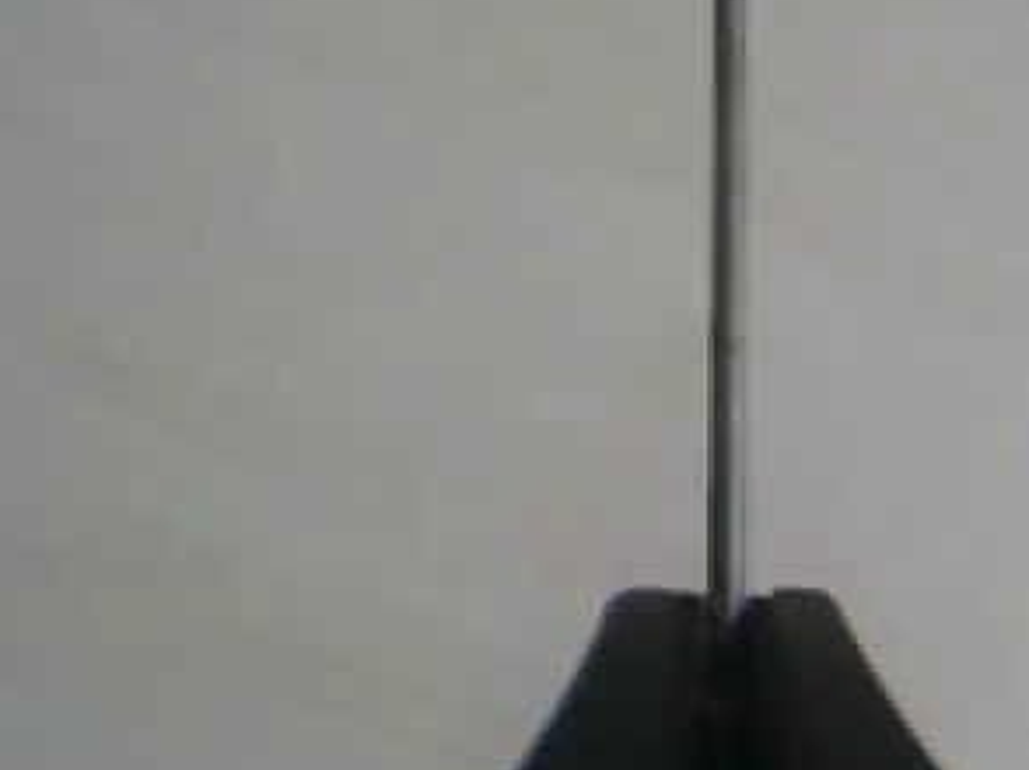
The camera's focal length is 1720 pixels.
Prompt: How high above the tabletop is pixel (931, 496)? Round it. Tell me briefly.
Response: Its height is 0.00 m.

